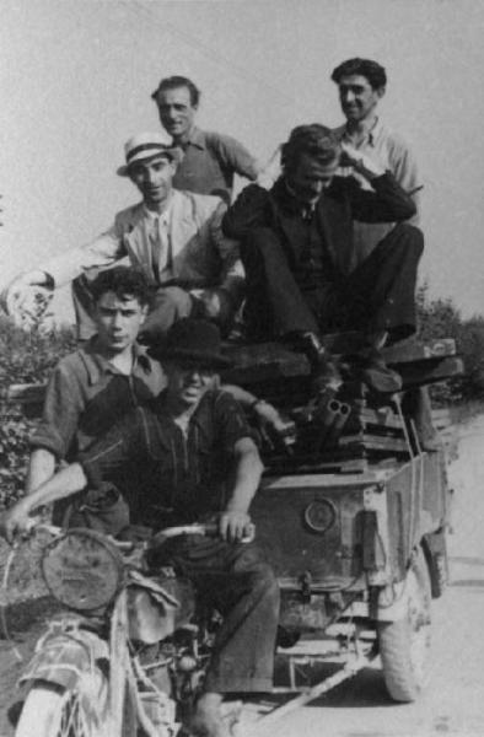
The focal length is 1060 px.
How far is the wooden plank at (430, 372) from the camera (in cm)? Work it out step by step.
Opposite edges: (401, 377), (463, 365)
Actual span ≈ 27.6 cm
Span in pixels = √((463 - 401)² + (377 - 365)²) = 63 px
Depth = focal length · actual span / span in pixels = 1060 · 27.6 / 63 = 464.4 cm
